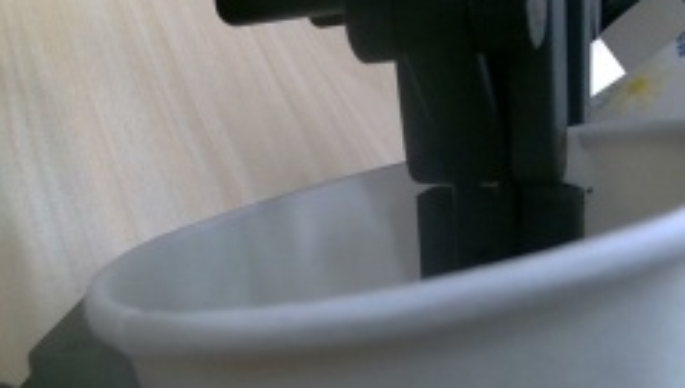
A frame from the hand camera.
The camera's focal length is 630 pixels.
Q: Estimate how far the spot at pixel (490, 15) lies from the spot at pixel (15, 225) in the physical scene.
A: ~15.0 cm
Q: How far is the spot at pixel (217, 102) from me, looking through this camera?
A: ~24.5 cm
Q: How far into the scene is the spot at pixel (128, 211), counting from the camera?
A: ~19.3 cm
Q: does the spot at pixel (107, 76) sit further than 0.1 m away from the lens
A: yes
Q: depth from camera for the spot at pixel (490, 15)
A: ~6.5 cm
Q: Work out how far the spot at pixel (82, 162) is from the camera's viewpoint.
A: ~19.5 cm
